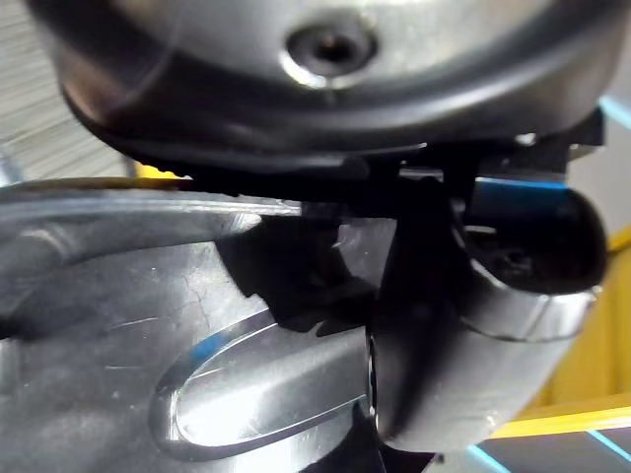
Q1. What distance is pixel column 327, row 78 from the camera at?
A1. 4.3 cm

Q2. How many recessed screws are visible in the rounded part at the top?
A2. Just one.

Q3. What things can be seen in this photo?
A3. Shiny dark grey casings, a recessed screw, a hollow rounded part, and some yellow behind them.

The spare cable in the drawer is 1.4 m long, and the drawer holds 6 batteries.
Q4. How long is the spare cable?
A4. 1.4 m

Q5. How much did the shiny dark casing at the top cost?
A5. The photo can't tell me its price.

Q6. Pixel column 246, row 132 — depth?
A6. 5.1 cm

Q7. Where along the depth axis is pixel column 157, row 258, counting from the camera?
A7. 7.2 cm

